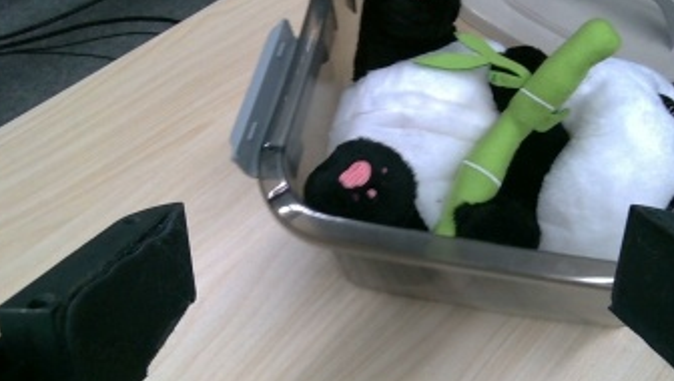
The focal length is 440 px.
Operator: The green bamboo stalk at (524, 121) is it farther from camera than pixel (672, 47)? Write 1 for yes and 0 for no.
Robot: 0
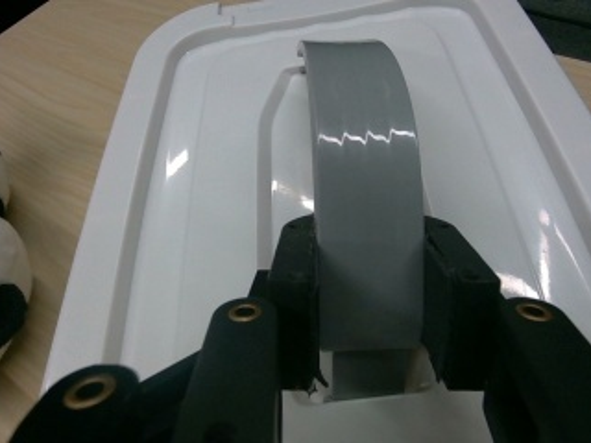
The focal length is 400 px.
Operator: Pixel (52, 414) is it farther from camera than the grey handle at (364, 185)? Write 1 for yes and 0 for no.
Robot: 0
